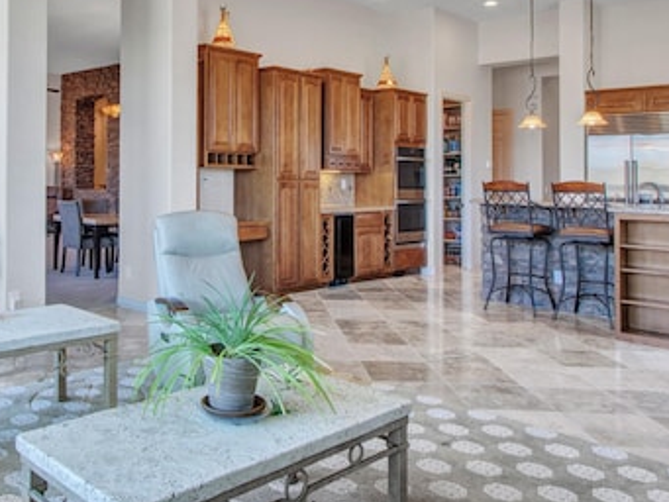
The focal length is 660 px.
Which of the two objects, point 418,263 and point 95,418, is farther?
point 418,263

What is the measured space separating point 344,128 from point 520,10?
323cm

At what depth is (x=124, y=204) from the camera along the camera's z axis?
6010 mm

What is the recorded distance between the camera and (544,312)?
649cm

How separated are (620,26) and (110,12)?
251 inches

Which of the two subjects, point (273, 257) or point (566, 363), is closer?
point (566, 363)

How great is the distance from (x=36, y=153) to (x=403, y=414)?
342 cm

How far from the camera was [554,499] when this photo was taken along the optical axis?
291 cm

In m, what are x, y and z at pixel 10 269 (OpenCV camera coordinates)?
(-2.30, 0.14, 4.47)

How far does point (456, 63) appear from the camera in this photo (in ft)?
29.8

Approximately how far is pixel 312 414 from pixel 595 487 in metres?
1.41

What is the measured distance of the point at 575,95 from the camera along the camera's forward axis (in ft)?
28.3

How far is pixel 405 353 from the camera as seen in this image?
4932 millimetres

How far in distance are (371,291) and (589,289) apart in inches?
82.6

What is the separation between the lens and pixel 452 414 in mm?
3763

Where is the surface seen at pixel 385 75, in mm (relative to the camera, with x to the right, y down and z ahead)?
(611, -2179, 8200)

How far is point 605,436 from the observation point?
12.0 feet

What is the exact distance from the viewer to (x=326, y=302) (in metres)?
6.65

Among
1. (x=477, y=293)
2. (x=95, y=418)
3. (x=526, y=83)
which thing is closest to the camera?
(x=95, y=418)

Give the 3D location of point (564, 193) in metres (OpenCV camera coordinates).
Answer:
(1.98, -0.55, 6.27)

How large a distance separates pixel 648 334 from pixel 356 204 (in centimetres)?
356

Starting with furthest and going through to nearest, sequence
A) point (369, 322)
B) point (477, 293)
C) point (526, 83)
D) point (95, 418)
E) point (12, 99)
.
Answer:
point (526, 83)
point (477, 293)
point (369, 322)
point (12, 99)
point (95, 418)

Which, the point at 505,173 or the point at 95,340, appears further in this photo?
the point at 505,173
